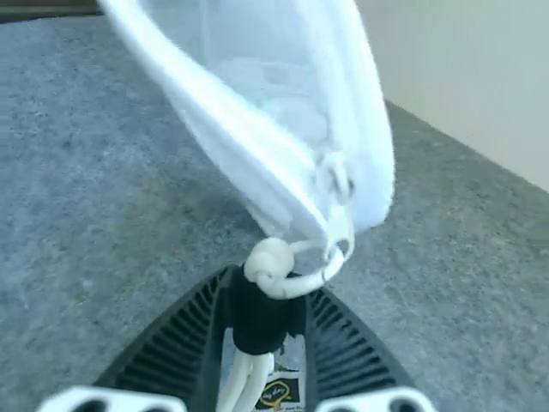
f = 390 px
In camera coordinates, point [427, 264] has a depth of 28 centimetres.
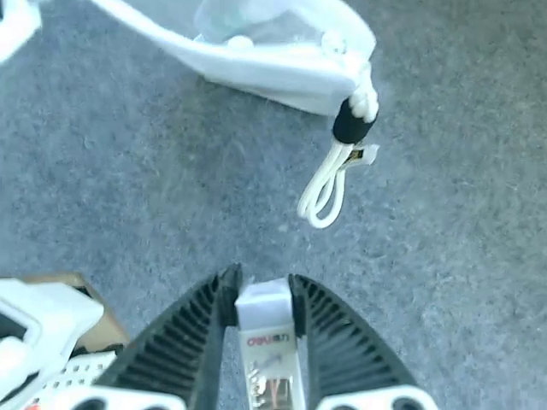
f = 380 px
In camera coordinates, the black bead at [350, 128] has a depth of 19 centimetres.
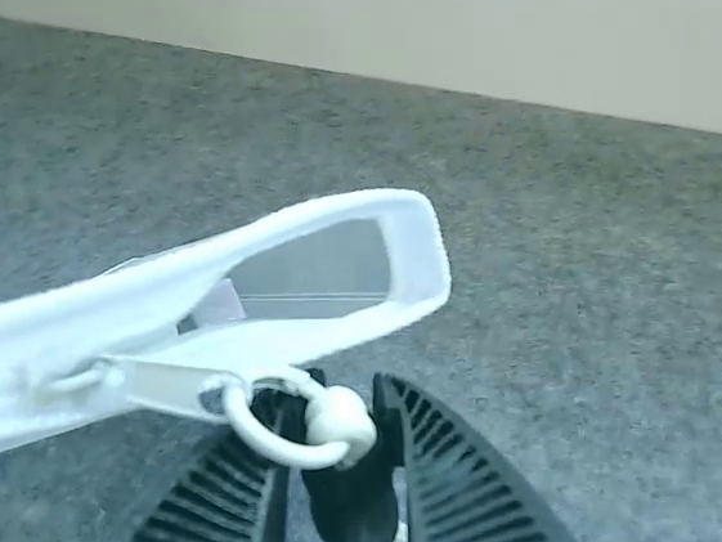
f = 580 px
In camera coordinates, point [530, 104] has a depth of 40 centimetres.
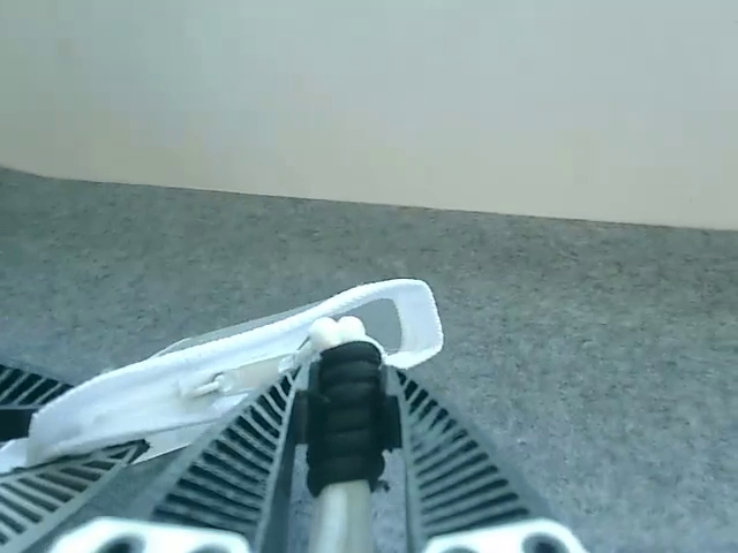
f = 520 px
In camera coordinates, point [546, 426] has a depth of 28 centimetres.
